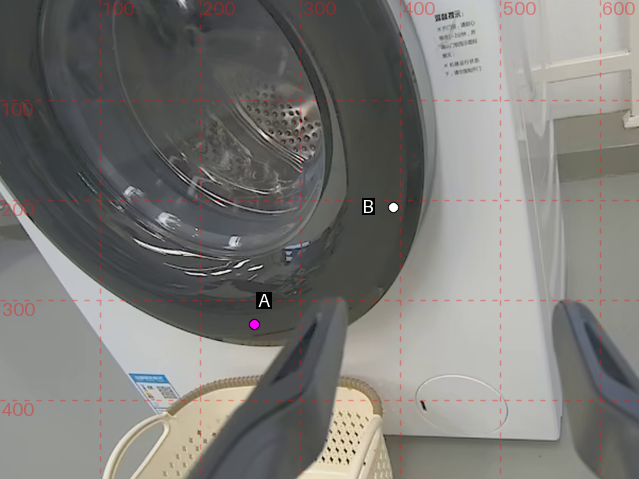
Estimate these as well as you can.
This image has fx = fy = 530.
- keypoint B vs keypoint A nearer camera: keypoint B
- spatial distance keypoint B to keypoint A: 21.7 cm
